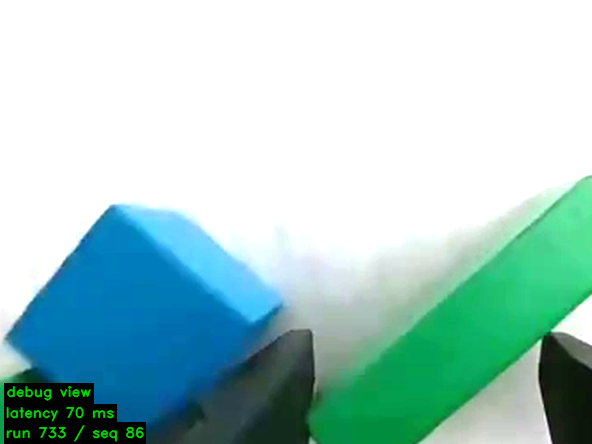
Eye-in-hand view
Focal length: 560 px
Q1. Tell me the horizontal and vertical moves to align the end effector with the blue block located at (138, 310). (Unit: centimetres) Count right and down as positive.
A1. -4.9, -1.7

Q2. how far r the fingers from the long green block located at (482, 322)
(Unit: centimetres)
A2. 2.1

